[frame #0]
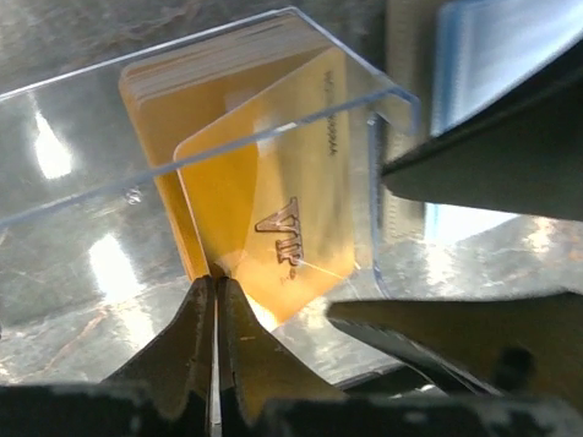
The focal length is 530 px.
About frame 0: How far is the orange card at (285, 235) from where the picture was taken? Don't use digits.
Fifteen centimetres

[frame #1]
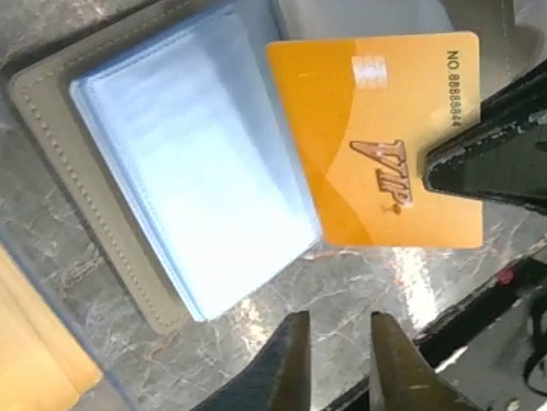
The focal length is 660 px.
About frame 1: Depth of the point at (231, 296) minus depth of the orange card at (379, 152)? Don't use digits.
Five centimetres

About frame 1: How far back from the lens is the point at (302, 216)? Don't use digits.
Twenty-four centimetres

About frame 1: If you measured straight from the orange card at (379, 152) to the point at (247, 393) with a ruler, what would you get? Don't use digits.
Eleven centimetres

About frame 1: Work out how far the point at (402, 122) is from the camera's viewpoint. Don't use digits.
Eighteen centimetres

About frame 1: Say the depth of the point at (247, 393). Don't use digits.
Ten centimetres

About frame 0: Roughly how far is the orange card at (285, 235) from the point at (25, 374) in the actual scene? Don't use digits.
Fourteen centimetres

